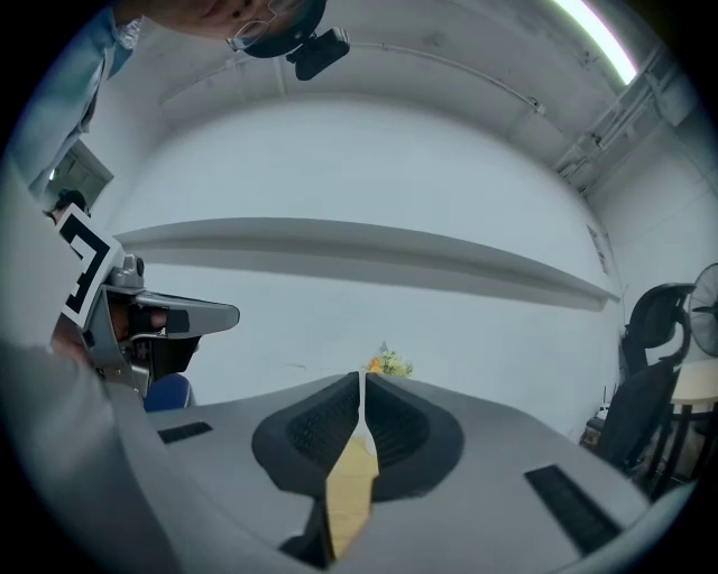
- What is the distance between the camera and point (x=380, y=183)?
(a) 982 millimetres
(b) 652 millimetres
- b
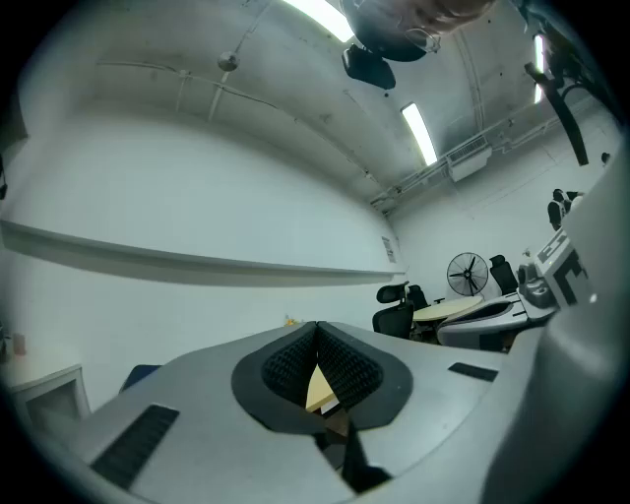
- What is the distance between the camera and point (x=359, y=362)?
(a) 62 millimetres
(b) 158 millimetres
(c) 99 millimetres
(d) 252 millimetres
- a
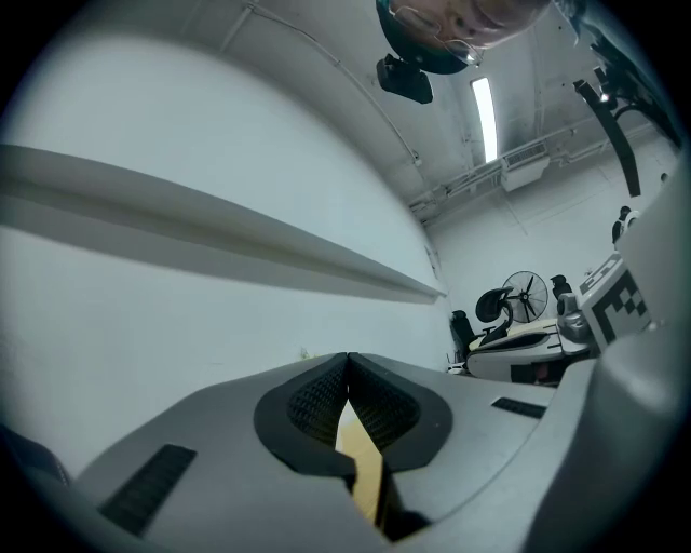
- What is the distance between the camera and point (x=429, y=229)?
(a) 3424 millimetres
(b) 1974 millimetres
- a
